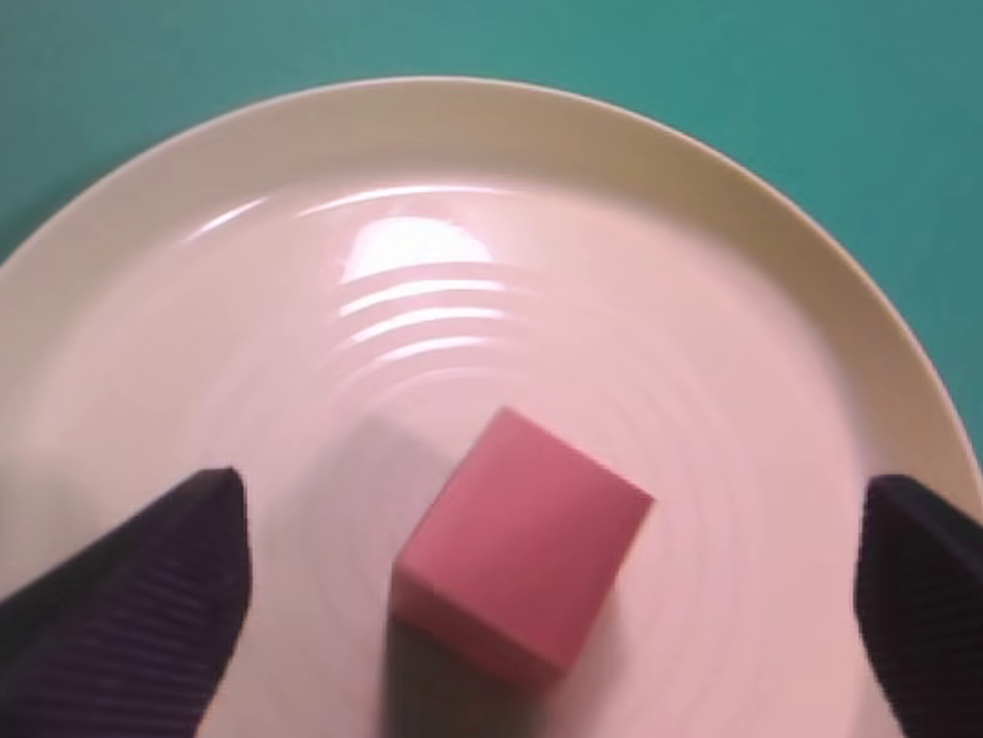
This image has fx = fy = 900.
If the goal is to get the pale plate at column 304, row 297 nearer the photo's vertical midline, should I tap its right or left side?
Left
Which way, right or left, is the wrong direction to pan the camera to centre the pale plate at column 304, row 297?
Right
